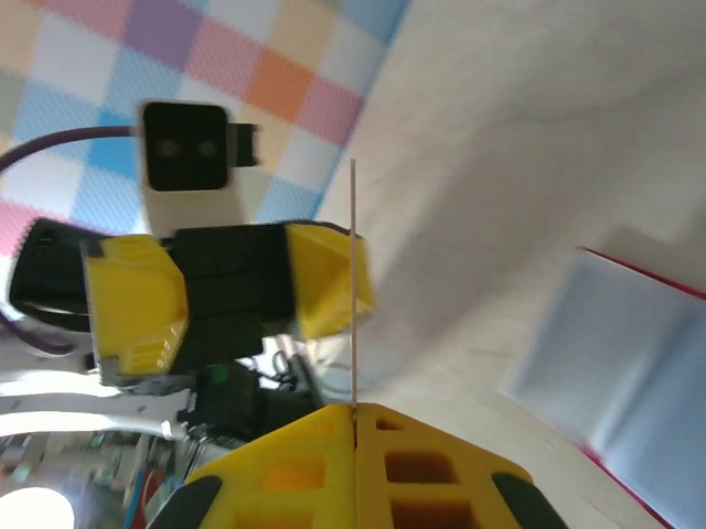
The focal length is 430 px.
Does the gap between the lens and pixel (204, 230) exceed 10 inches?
No

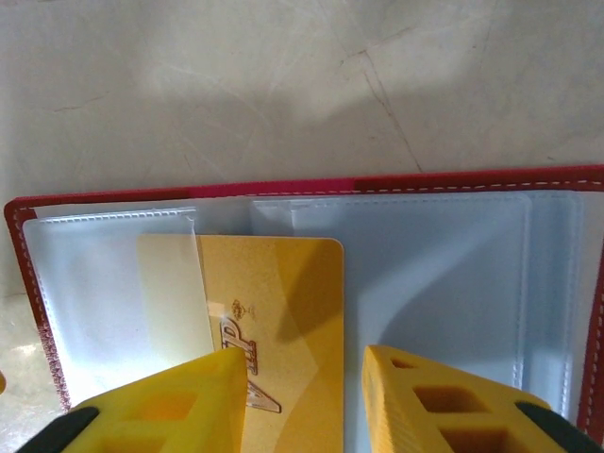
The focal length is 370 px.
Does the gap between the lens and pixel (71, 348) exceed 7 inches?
No

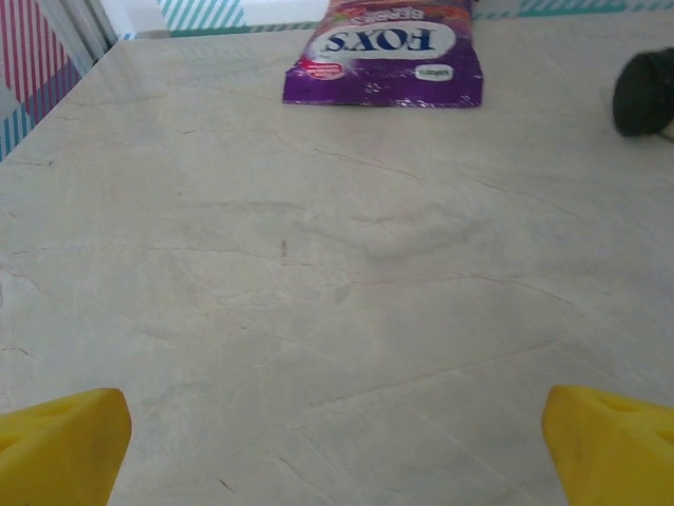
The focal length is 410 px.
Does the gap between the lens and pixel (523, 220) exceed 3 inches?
Yes

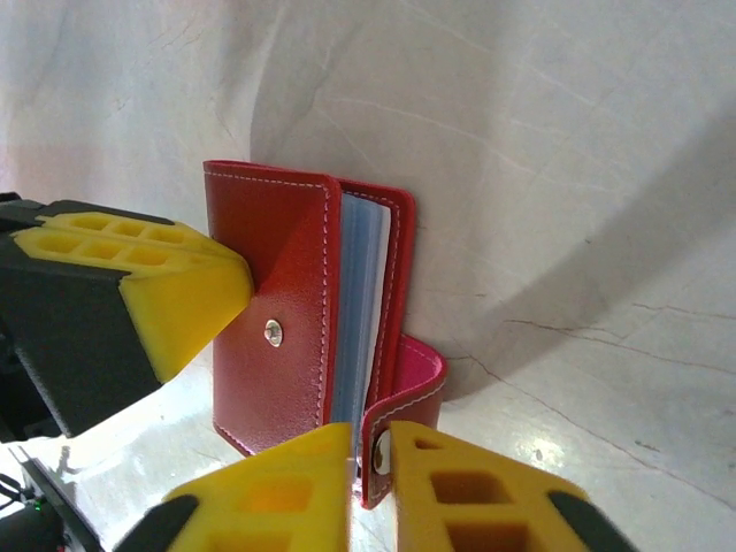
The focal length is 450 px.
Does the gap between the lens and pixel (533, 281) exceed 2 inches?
Yes

